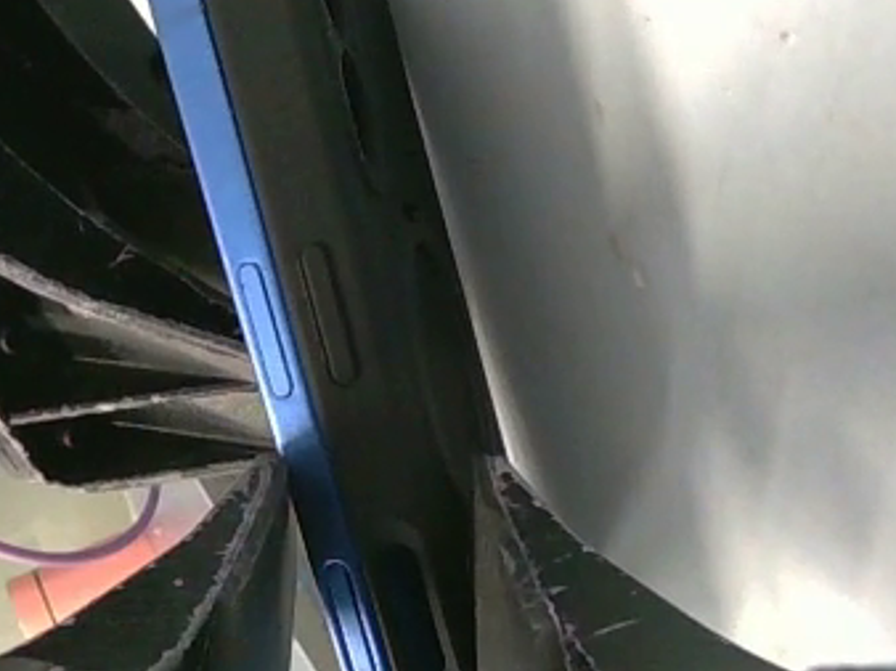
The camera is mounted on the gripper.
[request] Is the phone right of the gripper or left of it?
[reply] left
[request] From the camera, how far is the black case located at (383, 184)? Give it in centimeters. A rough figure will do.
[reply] 15
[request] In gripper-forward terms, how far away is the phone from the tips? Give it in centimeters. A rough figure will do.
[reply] 1
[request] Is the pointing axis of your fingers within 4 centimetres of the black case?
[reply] Yes.
